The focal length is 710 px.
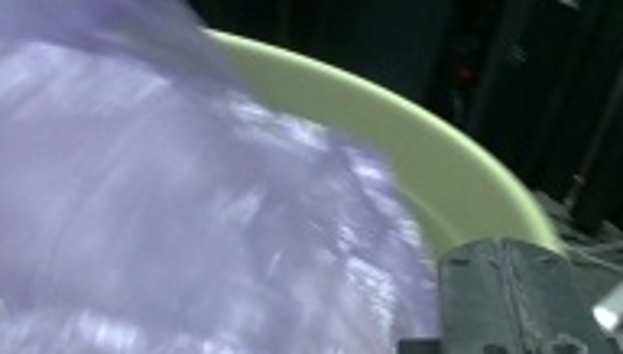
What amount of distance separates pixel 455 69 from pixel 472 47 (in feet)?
0.36

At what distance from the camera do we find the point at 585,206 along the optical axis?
205.6 centimetres

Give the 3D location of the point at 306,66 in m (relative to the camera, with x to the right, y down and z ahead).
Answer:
(-0.001, -0.043, 0.288)

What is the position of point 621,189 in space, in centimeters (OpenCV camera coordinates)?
(92.6, 3.3, 200.1)

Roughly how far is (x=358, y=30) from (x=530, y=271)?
1557 millimetres

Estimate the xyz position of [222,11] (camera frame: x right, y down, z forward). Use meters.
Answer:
(-0.176, -0.342, 1.566)

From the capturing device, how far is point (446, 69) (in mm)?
1727

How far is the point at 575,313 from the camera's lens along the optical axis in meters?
0.09

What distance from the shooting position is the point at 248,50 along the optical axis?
0.954 ft

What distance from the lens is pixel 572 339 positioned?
0.264ft

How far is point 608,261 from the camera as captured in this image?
6.347ft

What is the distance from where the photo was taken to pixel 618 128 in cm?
195.4

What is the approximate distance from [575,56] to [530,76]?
0.484 feet

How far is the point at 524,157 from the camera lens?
7.206 ft

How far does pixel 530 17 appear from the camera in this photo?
61.25 inches
